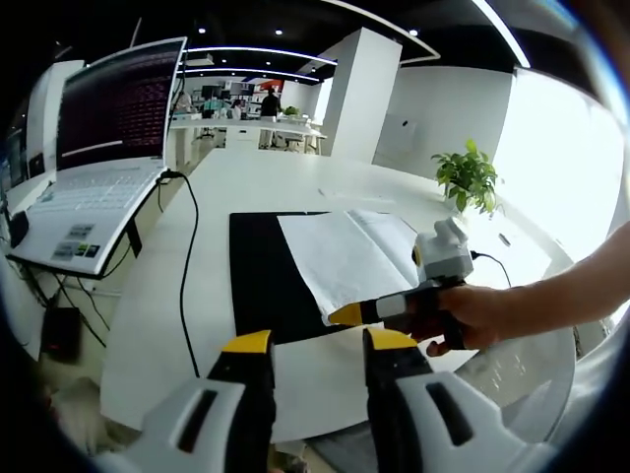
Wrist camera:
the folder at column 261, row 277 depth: 31.2 centimeters
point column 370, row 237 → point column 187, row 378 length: 42.7 centimeters
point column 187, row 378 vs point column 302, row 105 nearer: point column 187, row 378
